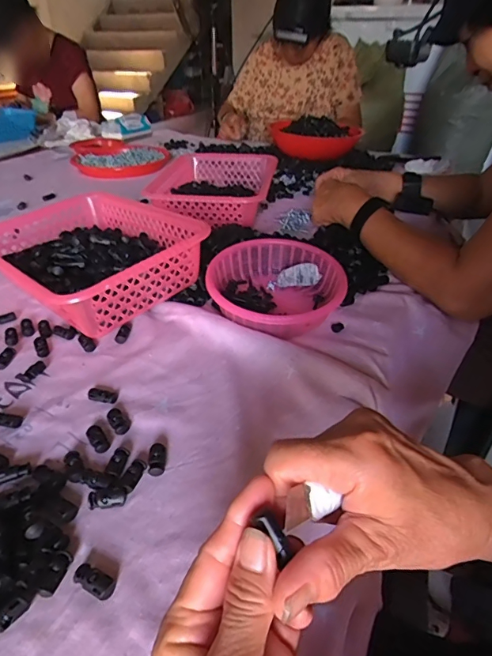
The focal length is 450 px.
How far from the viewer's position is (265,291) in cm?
58.4

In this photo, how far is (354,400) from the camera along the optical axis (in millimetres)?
434

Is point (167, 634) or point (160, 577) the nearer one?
point (167, 634)

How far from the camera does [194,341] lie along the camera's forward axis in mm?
518

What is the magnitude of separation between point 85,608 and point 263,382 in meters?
0.241

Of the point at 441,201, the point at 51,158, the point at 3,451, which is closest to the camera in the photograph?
the point at 3,451

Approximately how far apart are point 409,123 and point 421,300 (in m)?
1.707

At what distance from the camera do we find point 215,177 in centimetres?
94.1

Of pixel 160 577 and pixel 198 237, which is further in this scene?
pixel 198 237

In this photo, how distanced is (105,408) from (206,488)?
0.134m

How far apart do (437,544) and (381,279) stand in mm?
452

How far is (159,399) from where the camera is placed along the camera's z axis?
0.441m

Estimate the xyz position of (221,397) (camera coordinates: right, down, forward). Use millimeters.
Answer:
(-25, 69, 442)

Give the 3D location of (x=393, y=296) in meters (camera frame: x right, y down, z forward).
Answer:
(0.195, -0.041, 0.589)

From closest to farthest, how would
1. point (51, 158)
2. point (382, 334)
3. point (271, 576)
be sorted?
point (271, 576) < point (382, 334) < point (51, 158)

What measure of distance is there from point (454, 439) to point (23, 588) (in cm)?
61.4

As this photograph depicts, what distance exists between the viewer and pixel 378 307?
22.58 inches

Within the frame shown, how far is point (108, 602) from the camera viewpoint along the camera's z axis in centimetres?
28.7

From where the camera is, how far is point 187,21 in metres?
2.202

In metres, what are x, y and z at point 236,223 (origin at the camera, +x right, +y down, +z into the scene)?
(-0.017, -0.176, 0.747)

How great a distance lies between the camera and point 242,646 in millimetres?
179

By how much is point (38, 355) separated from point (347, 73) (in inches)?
46.36

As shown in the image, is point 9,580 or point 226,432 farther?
point 226,432
